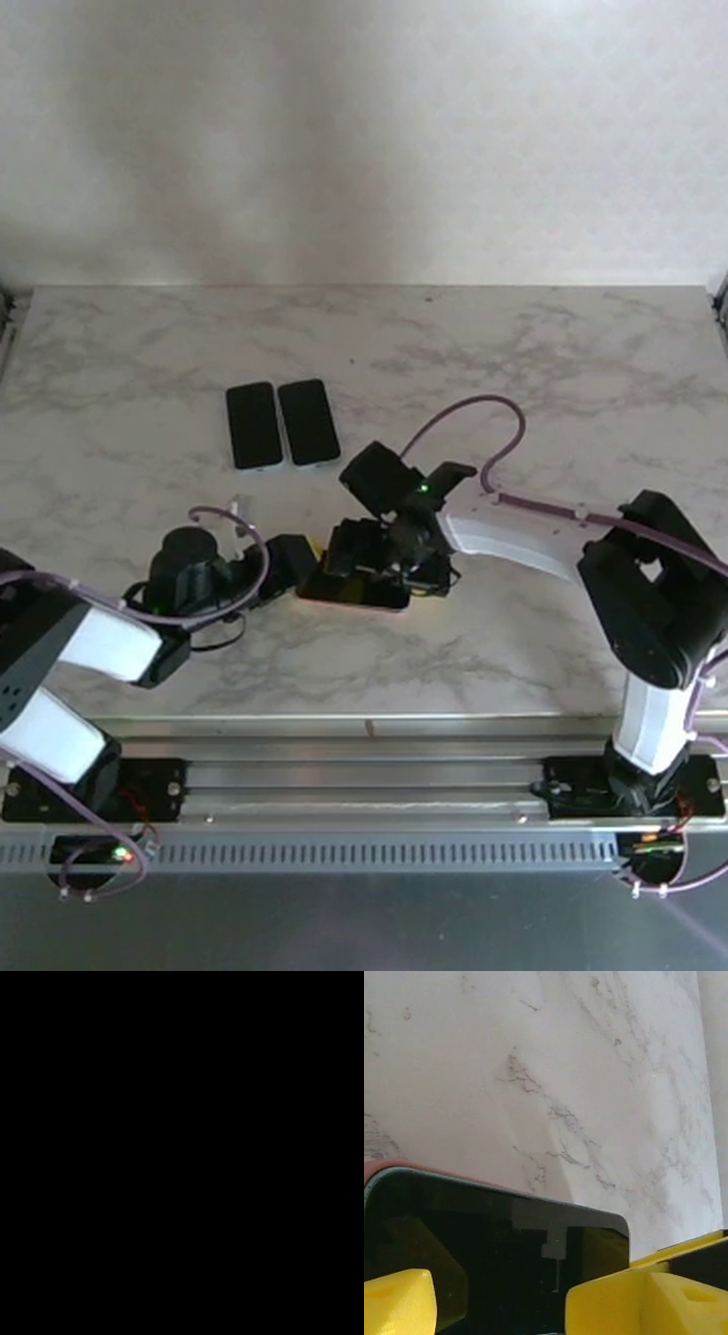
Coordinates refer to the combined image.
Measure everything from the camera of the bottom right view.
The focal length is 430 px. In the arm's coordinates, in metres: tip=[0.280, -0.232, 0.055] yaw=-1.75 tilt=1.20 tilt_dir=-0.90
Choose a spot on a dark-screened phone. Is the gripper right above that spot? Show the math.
Dark-screened phone: pixel (498, 1267)
Going straight down, the gripper lands at: (437, 1289)
Gap right in the picture ≈ 0.024 m
Gap up in the picture ≈ 0.006 m
Picture right, in the arm's axes = (cos(yaw), sin(yaw)) = (cos(-1.75), sin(-1.75)) = (-0.178, -0.984)
Picture up, in the arm's axes = (-sin(yaw), cos(yaw)) = (0.984, -0.178)
Move = gap right × picture right + gap up × picture up = 0.024 × (-0.178, -0.984) + 0.006 × (0.984, -0.178) = (0.002, -0.025) m
Goal = tip + move = (0.280, -0.232) + (0.002, -0.025) = (0.282, -0.257) m
Distance to move = √(0.002² + (-0.025)²) = 0.025 m
Lined up (within 0.02 m)? 0.025 ≥ 0.02, so no
